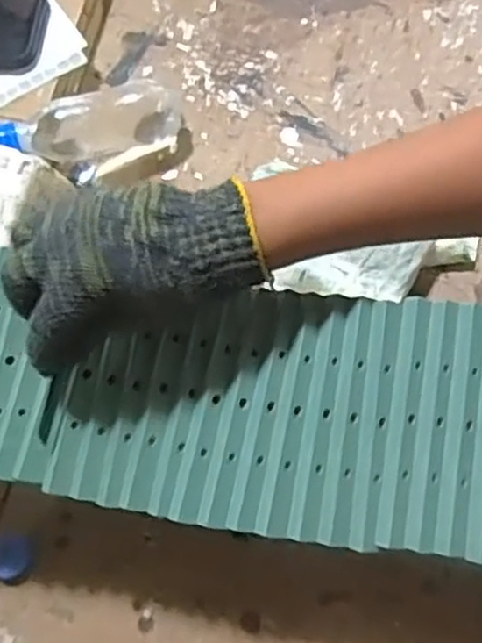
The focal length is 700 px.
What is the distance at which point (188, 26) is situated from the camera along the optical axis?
67.0 centimetres

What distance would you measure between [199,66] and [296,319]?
0.332 m

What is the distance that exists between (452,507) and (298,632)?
19.3cm

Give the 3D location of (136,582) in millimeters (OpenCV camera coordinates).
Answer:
(-73, 193, 552)

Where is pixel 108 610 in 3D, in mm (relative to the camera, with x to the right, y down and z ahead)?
(-93, 212, 552)

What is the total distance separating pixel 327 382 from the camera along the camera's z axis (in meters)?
0.422

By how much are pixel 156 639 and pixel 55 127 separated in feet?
1.351

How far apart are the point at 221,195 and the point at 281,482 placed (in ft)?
0.557

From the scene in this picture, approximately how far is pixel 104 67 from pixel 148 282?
0.372 m

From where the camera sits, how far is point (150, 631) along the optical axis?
541 mm

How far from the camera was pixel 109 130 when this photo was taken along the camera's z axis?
0.607m

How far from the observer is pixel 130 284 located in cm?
38.1

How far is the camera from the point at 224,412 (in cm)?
43.5

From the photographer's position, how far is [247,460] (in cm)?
42.4

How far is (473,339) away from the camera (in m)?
0.403

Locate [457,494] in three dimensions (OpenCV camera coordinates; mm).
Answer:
(125, 98, 391)

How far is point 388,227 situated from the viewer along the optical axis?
0.390 meters
